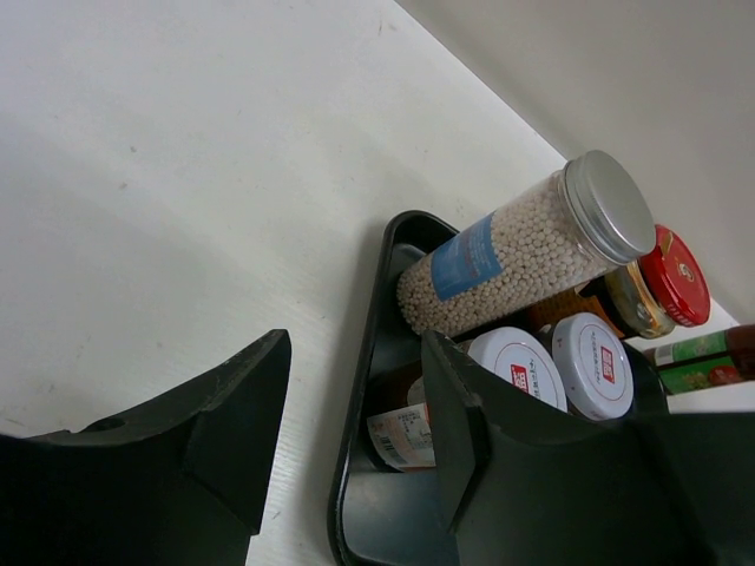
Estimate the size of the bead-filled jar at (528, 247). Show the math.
Real size ≈ 15.4 cm
Edges: (401, 311), (639, 192)
Size in pixels = sqrt((639 - 401)^2 + (311 - 192)^2) = 266 px
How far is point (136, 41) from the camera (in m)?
0.276
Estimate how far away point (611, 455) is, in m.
0.039
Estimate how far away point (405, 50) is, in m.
0.448
